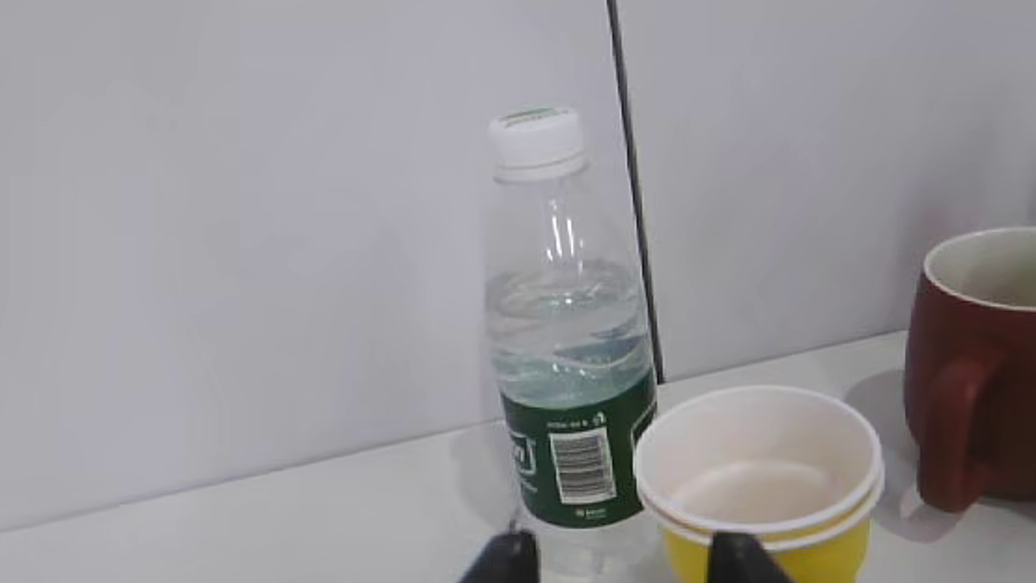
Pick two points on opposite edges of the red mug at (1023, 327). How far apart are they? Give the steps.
Actual span ≈ 11.0 cm
Edges: (1018, 229), (1034, 498)
Span in pixels = sqrt((1034 - 1018)^2 + (498 - 229)^2) = 269 px
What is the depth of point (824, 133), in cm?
44.1
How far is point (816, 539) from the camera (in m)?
0.241
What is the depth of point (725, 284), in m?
0.466
